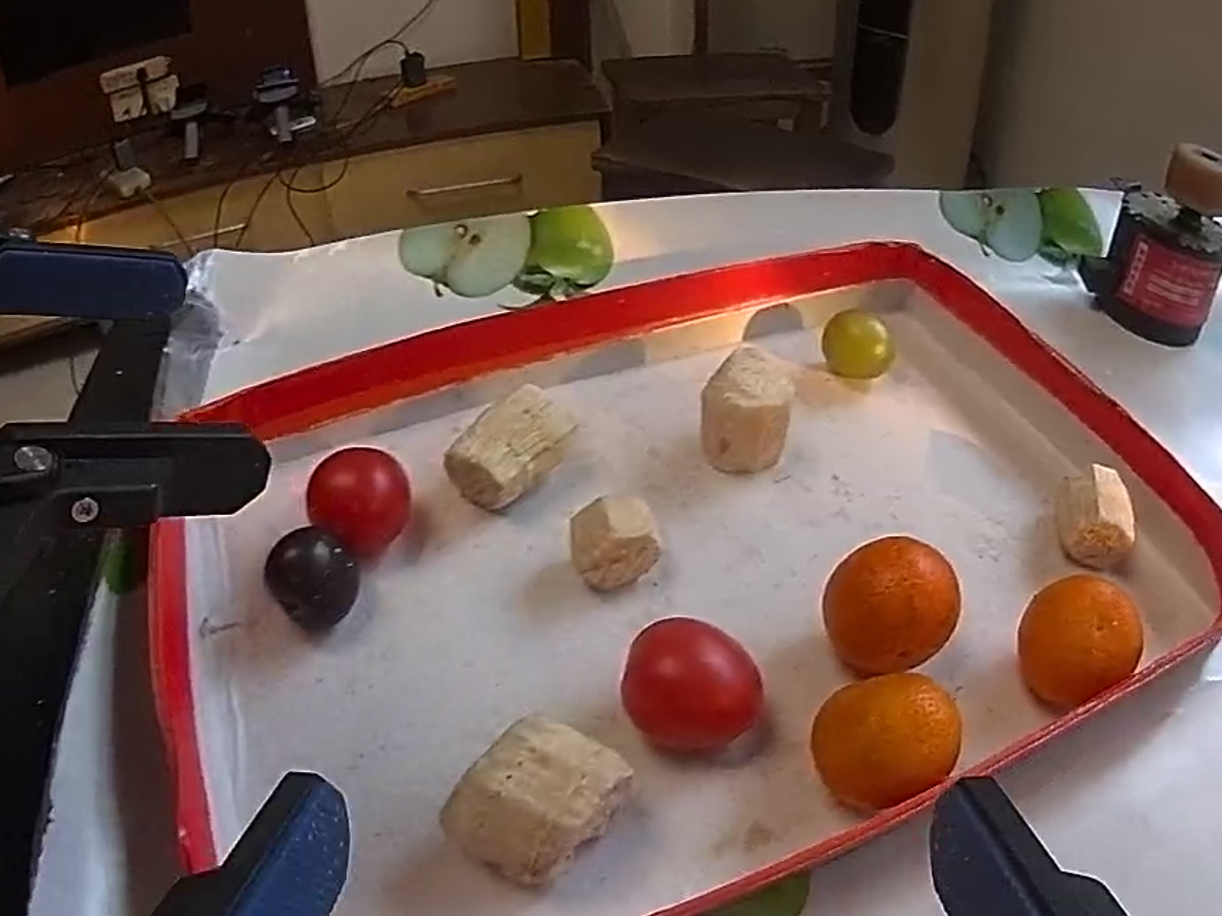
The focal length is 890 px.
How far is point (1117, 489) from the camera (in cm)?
24.9
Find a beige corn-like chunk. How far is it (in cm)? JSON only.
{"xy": [542, 793], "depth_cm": 17.6}
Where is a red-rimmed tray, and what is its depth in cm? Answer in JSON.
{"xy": [470, 631], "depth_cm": 24.1}
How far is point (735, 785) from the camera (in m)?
0.210
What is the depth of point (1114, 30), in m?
1.407
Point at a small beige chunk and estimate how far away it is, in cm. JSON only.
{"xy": [751, 397], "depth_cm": 26.4}
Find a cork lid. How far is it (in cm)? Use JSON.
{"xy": [1205, 183], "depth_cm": 29.9}
